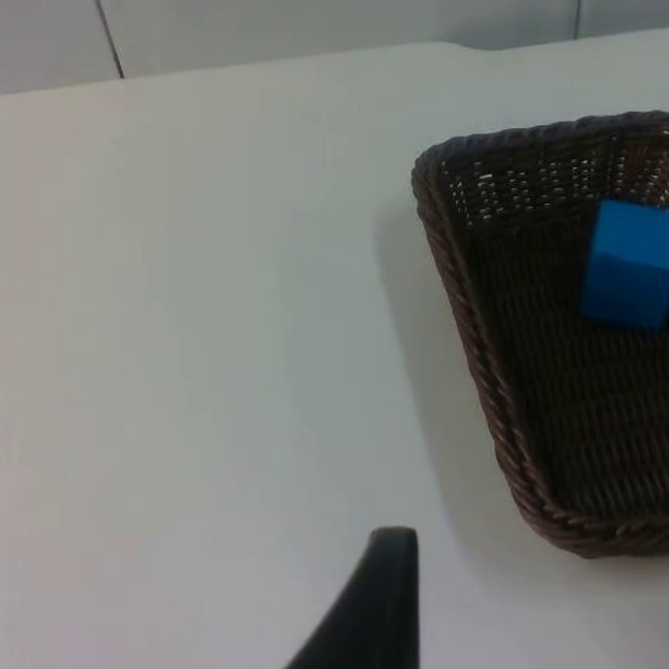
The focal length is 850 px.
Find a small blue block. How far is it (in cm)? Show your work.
Position in the image: (636, 258)
Edge pixels: (625, 324), (646, 206)
Span in the image = sqrt((646 - 625)**2 + (324 - 206)**2) = 120 px
Real span ~ 6.9 cm
Depth = focal length * real span / span in the image = 850 * 6.9 / 120 = 48.9 cm
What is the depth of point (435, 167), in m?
0.527
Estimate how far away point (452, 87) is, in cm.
71.2
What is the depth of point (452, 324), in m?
0.536
